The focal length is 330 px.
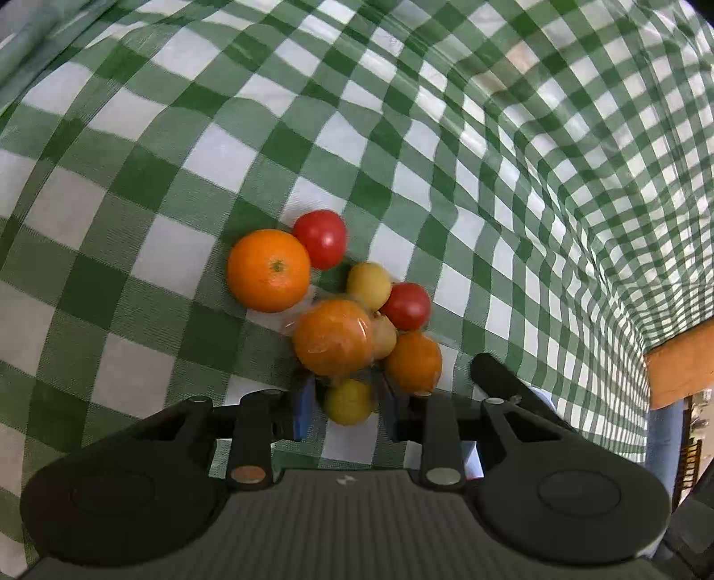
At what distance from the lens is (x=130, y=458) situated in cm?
5.6

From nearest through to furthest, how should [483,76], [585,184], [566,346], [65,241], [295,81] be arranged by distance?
1. [65,241]
2. [295,81]
3. [483,76]
4. [566,346]
5. [585,184]

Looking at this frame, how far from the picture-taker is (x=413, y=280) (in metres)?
0.22

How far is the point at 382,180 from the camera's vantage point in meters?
0.22

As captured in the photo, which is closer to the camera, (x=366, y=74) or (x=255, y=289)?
(x=255, y=289)

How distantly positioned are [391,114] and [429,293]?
146mm

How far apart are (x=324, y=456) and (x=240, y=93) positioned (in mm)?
214

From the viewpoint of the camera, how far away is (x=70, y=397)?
99mm

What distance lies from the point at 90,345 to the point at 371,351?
12.5 cm

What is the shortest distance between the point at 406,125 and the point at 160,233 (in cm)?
20.7

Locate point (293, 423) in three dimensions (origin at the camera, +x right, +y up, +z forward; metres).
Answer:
(-0.017, -0.039, 0.098)

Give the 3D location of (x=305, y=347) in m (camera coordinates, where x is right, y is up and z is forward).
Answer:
(-0.018, -0.021, 0.139)

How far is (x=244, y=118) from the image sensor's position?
16.5 cm

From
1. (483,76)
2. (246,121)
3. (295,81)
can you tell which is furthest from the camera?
(483,76)

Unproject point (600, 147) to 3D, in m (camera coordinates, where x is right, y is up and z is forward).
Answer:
(0.354, 0.210, 0.328)

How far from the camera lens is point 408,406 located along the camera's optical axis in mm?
104

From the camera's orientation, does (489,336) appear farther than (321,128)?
Yes

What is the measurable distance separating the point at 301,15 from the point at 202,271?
9.59 inches

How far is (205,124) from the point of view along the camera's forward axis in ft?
0.49

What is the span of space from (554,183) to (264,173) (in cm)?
43.7

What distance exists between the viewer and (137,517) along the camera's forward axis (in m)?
0.04

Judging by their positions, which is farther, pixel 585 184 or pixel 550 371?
pixel 585 184

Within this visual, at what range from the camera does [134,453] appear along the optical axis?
0.190ft
